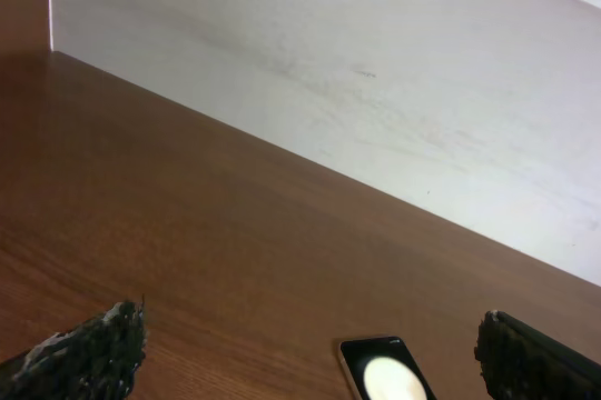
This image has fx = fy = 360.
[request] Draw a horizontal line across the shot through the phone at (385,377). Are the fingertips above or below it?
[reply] above
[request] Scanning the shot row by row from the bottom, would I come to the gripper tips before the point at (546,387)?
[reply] no
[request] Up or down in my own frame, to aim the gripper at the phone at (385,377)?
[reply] down
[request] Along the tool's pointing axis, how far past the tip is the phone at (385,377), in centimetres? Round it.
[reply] 14
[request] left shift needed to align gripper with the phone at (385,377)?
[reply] no
